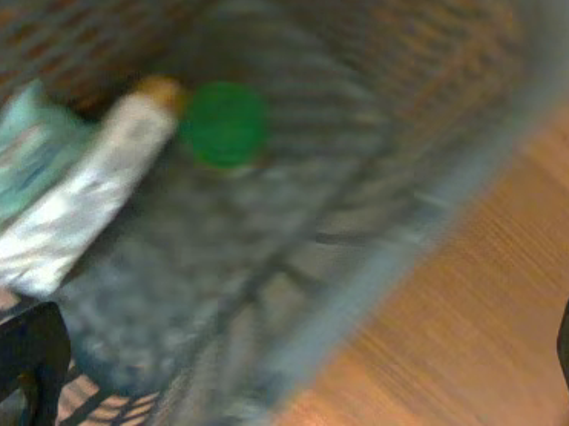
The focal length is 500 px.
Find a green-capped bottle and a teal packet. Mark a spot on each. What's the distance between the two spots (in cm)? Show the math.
Green-capped bottle: at (226, 123), depth ≈ 39.6 cm
Teal packet: at (2, 158), depth ≈ 38.1 cm
Offset across the image ≈ 17.3 cm
Depth offset = 39.6 - 38.1 = 1.5 cm
Total distance = sqrt(offset across the image^2 + depth offset^2) = sqrt(17.3^2 + 1.5^2) = 17.4 cm
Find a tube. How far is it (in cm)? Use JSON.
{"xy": [78, 203], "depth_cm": 40.1}
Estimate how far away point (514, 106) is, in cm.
23.5
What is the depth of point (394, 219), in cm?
22.6
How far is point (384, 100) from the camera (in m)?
0.482
